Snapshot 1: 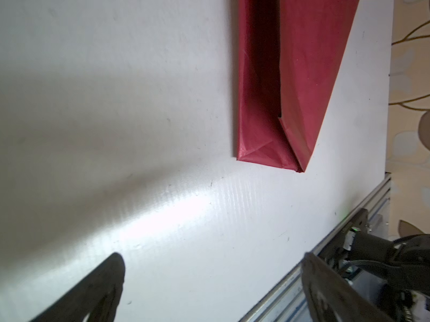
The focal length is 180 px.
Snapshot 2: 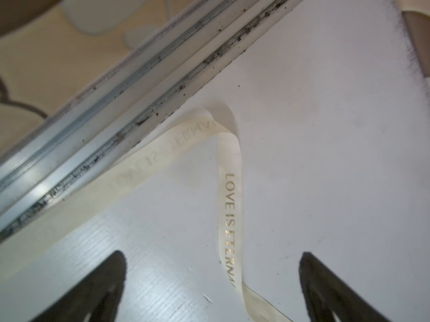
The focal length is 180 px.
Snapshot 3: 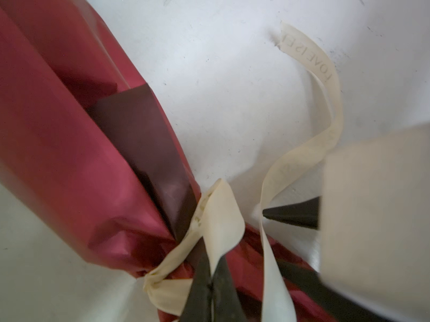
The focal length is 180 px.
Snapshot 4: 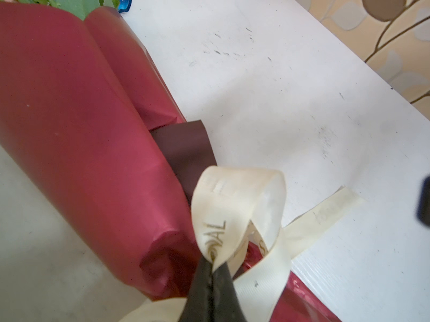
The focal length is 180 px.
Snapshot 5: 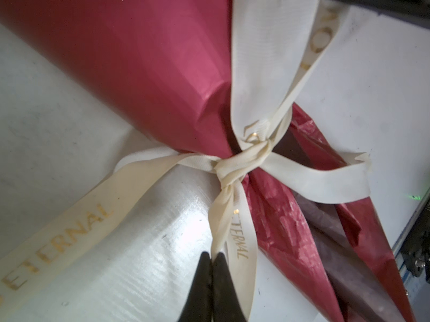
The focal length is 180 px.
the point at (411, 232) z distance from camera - 11.1 inches.
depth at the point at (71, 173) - 3.9 inches.
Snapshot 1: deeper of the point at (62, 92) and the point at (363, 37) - The point at (363, 37).
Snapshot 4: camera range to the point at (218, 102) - 8.9 inches.
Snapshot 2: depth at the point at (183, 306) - 7.6 inches.
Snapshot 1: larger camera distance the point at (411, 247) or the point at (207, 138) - The point at (411, 247).
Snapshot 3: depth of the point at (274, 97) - 7.6 inches.
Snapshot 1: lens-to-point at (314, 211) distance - 11.3 inches.
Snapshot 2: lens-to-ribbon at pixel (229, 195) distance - 7.7 inches.
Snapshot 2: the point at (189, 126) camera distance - 7.0 inches.
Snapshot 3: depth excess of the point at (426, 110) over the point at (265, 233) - 2.3 inches.
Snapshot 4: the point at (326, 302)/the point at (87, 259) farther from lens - The point at (326, 302).
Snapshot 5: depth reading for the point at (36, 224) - 3.8 inches.
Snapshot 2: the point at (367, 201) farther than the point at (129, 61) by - 2.8 inches.
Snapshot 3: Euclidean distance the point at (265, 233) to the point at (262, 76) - 5.9 inches.
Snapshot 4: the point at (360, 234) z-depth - 8.2 inches.
